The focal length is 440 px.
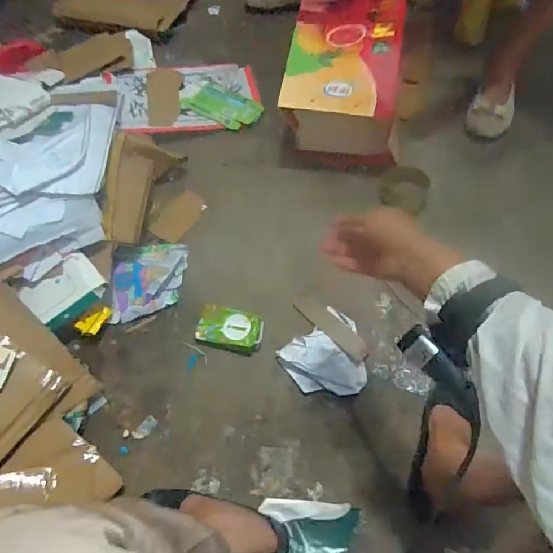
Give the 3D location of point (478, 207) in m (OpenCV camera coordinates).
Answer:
(0.458, -0.157, 1.006)

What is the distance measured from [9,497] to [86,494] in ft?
0.330

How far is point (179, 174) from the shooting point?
963mm

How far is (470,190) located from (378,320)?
0.448 m

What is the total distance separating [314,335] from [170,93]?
674 mm

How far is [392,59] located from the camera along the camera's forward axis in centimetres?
88.0

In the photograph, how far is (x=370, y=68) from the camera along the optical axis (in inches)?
34.39

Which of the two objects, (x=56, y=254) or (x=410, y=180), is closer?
(x=56, y=254)

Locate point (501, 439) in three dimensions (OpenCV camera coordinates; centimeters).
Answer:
(17.1, 12.4, 33.5)

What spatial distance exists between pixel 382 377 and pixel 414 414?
2.98 inches

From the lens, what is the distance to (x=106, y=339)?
79.8cm

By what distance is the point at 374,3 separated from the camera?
1.003 meters

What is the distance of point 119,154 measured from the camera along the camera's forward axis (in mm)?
882

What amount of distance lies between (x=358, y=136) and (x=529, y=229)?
0.397 m

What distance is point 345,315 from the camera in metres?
0.796

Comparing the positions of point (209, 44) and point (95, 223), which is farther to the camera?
point (209, 44)

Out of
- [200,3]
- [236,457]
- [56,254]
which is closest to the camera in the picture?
[236,457]

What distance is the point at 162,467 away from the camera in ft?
2.304

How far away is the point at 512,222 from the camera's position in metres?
0.928

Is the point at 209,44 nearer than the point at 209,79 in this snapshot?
No

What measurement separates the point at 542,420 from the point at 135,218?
2.373 ft

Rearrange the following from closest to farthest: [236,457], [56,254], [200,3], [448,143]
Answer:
[236,457] → [56,254] → [448,143] → [200,3]

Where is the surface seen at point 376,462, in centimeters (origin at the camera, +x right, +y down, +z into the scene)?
(15.9, 29.8, 69.9)
